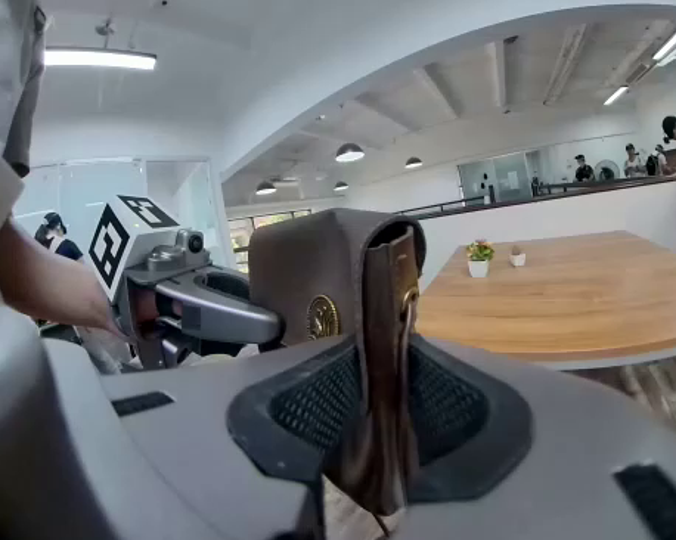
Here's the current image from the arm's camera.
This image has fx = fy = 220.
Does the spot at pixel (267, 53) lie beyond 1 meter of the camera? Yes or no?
yes
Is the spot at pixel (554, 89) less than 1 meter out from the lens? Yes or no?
no
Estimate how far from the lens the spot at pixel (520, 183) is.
4.56 meters
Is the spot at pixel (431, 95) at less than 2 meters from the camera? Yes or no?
no
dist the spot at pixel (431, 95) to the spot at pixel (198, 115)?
4.51 meters
